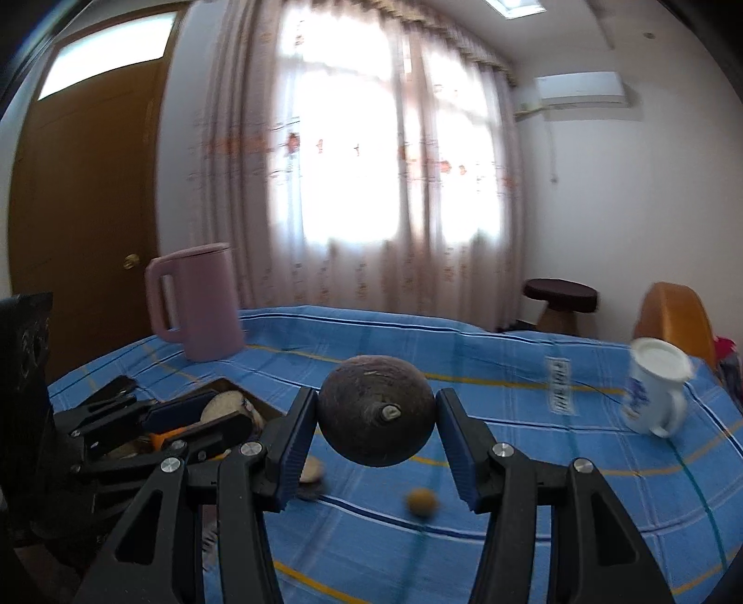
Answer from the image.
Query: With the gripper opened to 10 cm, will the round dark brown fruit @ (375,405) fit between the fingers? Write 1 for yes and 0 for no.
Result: 1
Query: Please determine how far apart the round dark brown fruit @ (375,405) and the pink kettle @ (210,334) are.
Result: Around 48.8 cm
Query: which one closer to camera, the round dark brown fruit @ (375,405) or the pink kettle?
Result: The round dark brown fruit
